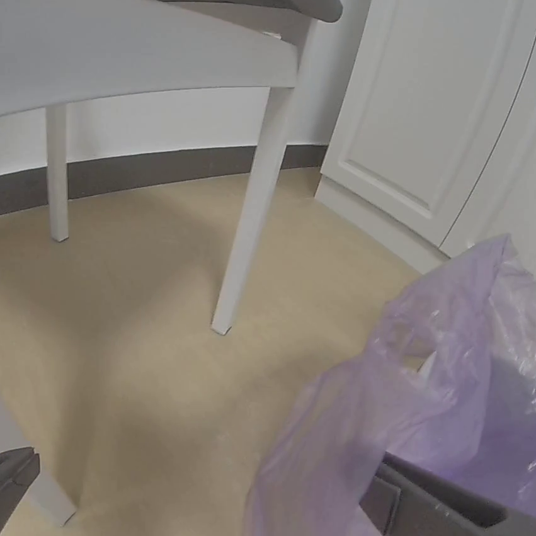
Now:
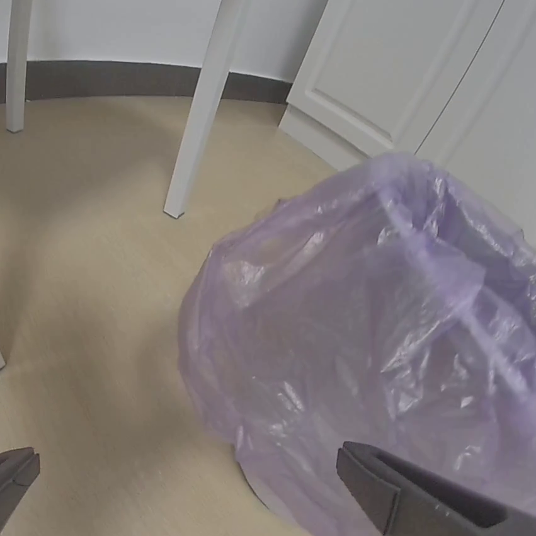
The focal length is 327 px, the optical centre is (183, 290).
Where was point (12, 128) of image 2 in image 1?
[58, 237]
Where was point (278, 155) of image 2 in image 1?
[318, 236]
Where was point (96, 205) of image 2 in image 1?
[146, 327]
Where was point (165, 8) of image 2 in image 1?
[195, 94]
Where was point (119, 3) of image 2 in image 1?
[150, 96]
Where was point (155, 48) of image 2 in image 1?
[189, 135]
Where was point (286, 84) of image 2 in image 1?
[318, 149]
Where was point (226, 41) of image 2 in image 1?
[266, 179]
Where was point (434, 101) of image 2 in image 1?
[472, 168]
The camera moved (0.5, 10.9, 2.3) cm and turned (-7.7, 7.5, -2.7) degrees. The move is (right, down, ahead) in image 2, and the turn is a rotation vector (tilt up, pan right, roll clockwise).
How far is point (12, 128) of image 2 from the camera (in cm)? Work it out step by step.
In image 1: (58, 237)
Lens distortion: too large to triangulate
Depth ≈ 53.4 cm
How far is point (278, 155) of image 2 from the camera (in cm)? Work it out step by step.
In image 1: (318, 236)
Lens distortion: too large to triangulate
Depth ≈ 76.3 cm
